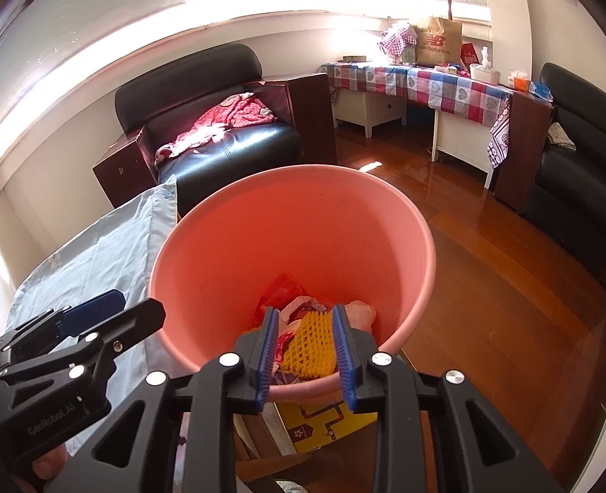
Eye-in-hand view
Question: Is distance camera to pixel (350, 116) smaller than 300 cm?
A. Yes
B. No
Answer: A. Yes

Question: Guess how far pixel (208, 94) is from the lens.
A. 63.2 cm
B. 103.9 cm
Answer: B. 103.9 cm

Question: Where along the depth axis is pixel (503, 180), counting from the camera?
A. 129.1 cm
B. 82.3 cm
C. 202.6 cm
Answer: B. 82.3 cm

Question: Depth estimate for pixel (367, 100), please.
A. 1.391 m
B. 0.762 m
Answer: A. 1.391 m

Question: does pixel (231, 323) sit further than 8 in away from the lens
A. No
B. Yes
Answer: B. Yes

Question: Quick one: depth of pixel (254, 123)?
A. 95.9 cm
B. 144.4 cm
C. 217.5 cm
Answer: A. 95.9 cm

